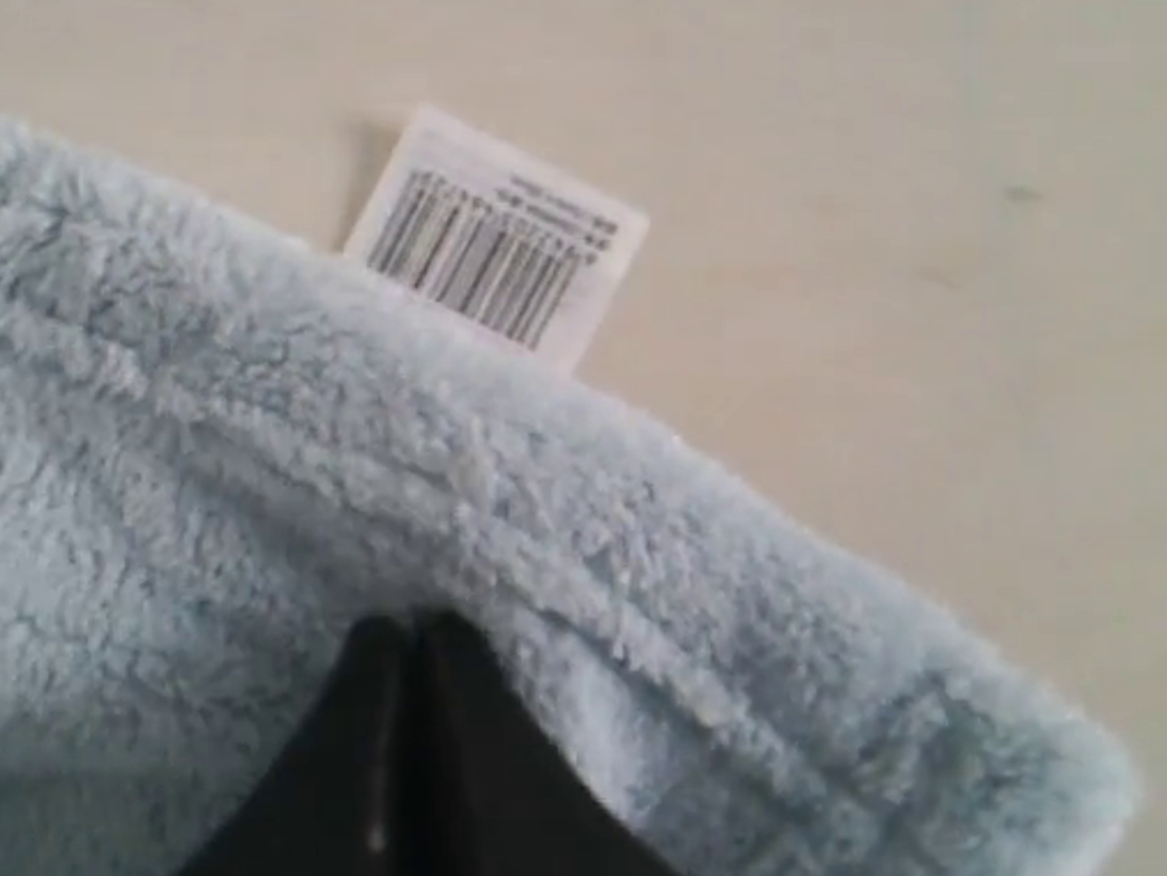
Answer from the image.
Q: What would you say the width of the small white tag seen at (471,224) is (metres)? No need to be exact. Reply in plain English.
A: The estimated width of the small white tag seen at (471,224) is 0.02 metres.
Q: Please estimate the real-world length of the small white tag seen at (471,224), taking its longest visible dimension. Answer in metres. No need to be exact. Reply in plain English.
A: The longest visible dimension of the small white tag seen at (471,224) is 0.03 metres.
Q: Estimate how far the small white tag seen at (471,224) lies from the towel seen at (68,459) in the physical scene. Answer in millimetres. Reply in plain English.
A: Measured point to point, the towel seen at (68,459) and the small white tag seen at (471,224) are 49 millimetres apart.
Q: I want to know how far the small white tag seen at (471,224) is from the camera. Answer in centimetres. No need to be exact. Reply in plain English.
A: In camera coordinates, the small white tag seen at (471,224) has a depth of 12 centimetres.
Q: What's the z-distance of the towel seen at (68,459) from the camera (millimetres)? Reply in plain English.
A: From where the picture was taken, the towel seen at (68,459) is about 117 millimetres away.
